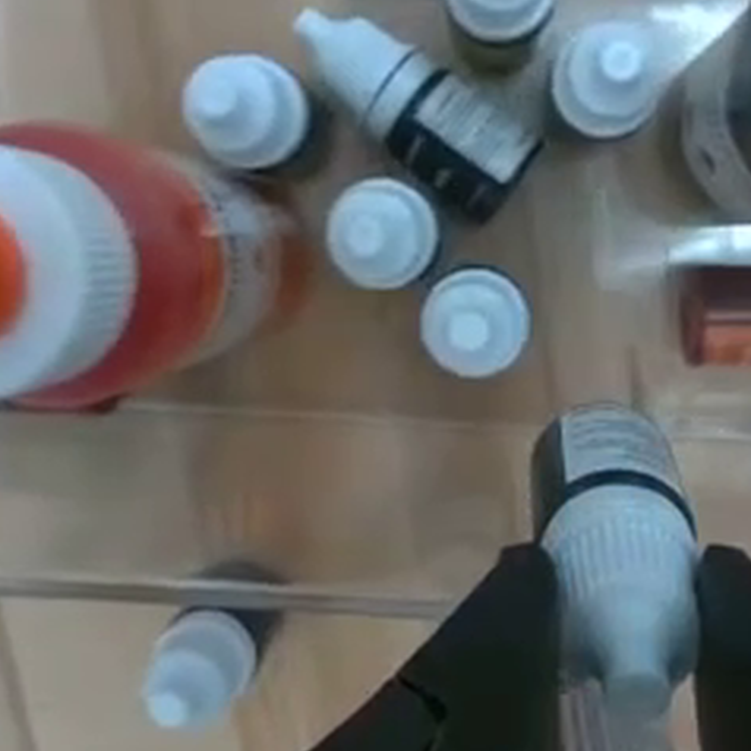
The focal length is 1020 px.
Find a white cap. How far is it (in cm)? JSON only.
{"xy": [383, 235], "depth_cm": 15.9}
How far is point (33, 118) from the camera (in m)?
0.20
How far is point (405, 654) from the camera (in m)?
0.22
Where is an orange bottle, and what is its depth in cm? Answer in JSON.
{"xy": [39, 263], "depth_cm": 10.3}
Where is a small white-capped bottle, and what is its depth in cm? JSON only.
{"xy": [446, 130], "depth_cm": 17.3}
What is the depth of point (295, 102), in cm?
16.1
